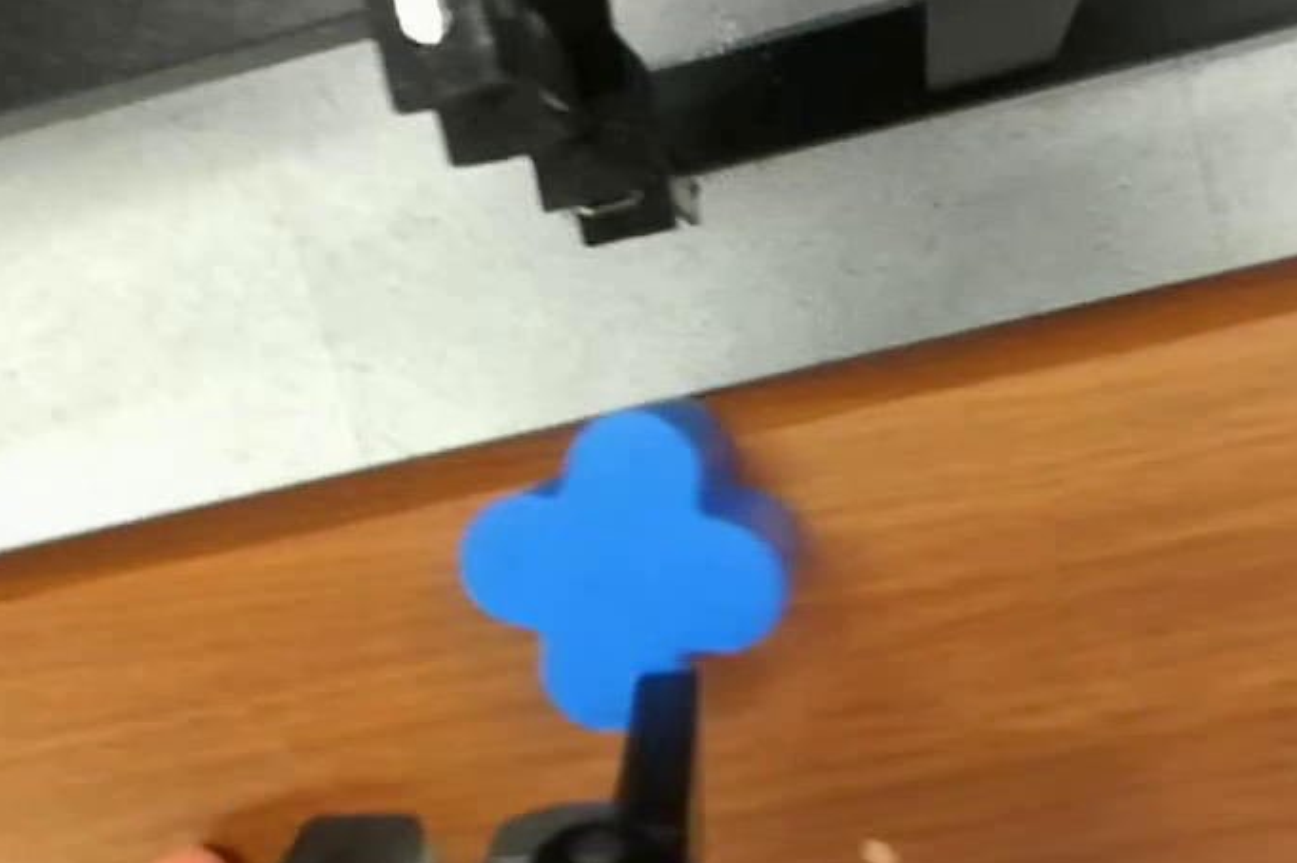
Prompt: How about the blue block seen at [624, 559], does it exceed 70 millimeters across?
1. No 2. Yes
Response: 1.

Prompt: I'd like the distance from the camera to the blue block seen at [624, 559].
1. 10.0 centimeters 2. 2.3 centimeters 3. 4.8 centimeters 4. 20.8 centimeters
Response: 4.

